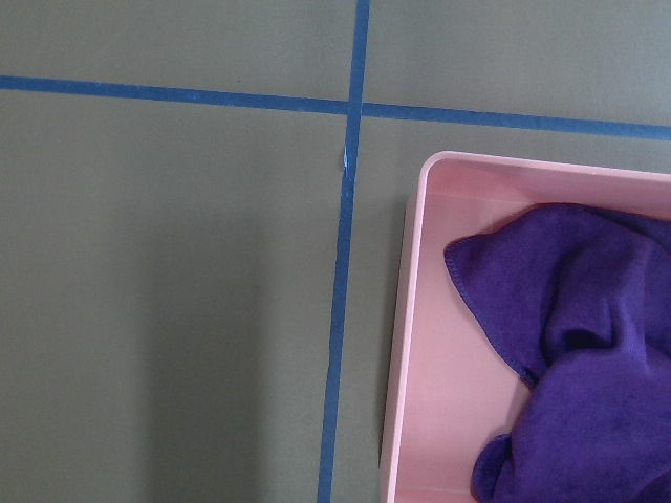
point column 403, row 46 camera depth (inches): 14.0
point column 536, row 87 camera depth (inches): 14.1
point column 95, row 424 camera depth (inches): 14.2
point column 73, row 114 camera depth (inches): 14.0
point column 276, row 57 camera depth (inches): 14.0
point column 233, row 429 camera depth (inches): 14.2
